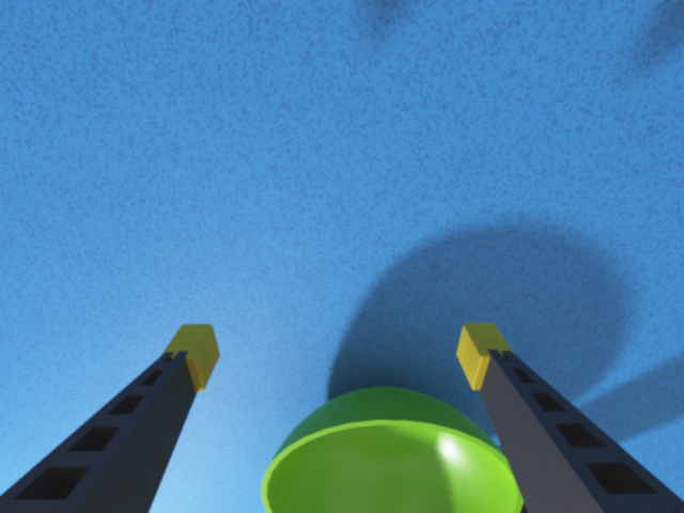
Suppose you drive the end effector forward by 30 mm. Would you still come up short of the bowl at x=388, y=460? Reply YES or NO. YES
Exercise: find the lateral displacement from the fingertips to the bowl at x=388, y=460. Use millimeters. right by 32 mm
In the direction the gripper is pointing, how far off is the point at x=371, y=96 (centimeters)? 5.4 cm
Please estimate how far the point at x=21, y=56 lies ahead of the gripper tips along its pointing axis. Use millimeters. 62 mm
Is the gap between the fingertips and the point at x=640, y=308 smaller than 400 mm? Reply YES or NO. YES
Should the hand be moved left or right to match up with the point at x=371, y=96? right
